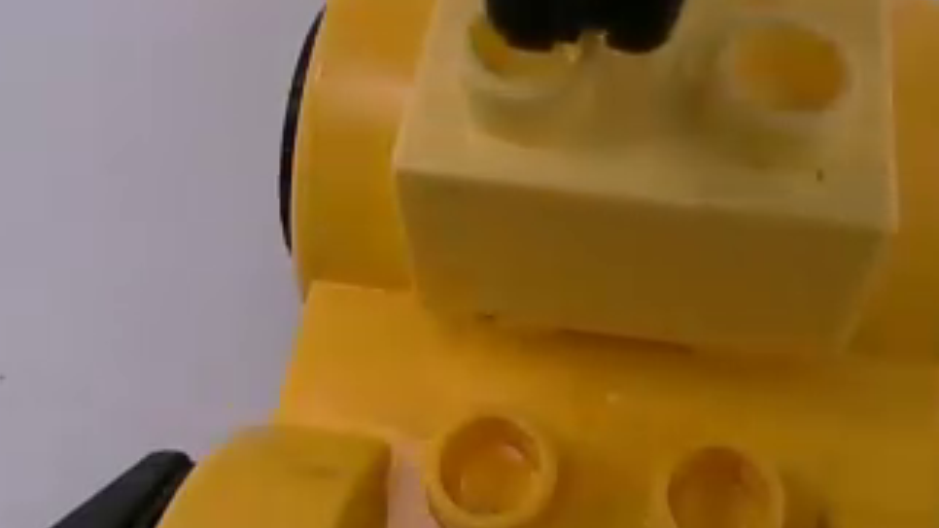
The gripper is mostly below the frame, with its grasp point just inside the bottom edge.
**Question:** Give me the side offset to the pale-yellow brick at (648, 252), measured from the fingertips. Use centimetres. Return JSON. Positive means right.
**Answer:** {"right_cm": 0.5}

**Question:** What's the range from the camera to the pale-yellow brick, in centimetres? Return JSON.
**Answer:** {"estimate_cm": 7.5}

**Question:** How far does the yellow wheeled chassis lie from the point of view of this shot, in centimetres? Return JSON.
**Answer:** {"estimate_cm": 8.7}

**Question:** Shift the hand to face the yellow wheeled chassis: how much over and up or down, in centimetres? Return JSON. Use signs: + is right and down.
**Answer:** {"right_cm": 0.2, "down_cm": -1.5}

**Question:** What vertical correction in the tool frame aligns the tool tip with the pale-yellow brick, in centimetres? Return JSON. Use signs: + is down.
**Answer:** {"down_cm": -3.0}

